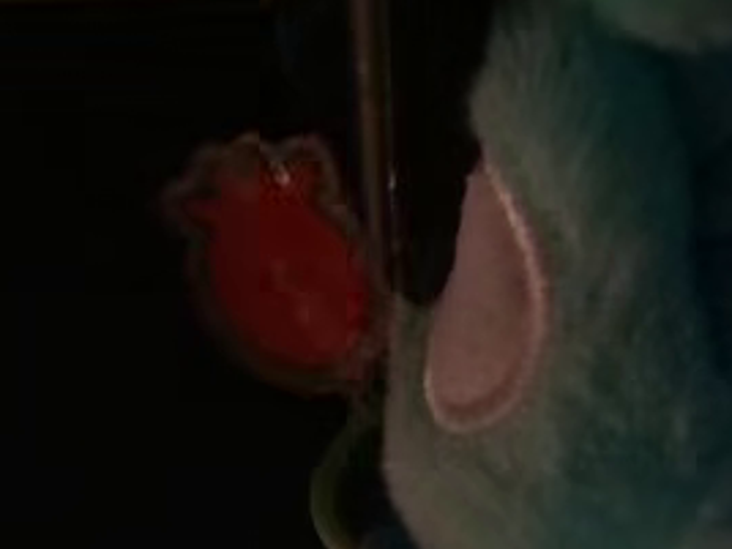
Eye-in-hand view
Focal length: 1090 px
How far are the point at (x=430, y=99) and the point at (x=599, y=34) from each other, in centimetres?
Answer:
1.2
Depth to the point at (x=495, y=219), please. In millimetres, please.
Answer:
68
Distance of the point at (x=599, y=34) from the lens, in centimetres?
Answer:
6.3
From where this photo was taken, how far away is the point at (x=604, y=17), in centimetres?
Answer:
6.3
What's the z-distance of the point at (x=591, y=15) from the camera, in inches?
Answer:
2.5
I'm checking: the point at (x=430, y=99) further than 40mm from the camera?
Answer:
Yes
